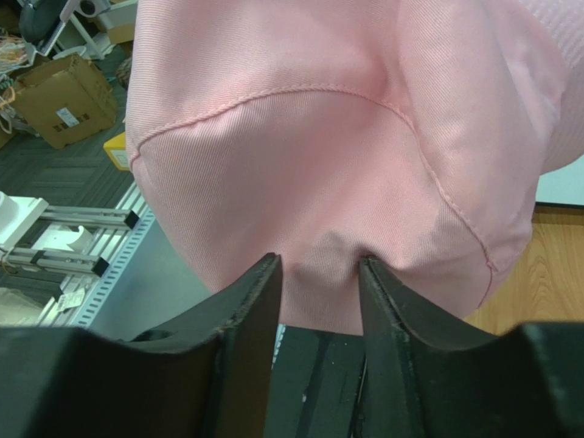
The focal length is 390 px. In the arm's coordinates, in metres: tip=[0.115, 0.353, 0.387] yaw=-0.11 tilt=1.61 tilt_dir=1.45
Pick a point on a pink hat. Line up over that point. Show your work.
Pink hat: pixel (337, 118)
Where the gripper would land: below the picture
Offset right in the picture ≈ 0.017 m
Offset up in the picture ≈ 0.024 m
Picture right, in the arm's axes = (cos(yaw), sin(yaw)) = (cos(-0.11), sin(-0.11)) = (0.994, -0.110)
Picture up, in the arm's axes = (-sin(yaw), cos(yaw)) = (0.110, 0.994)
Move = offset right × picture right + offset up × picture up = 0.017 × (0.994, -0.110) + 0.024 × (0.110, 0.994) = (0.020, 0.022) m
Target = tip + move = (0.115, 0.353) + (0.020, 0.022) = (0.135, 0.375) m
Length of the move = √(0.020² + 0.022²) = 0.030 m
Lined up already (within 0.02 m)? 0.030 ≥ 0.02, so no
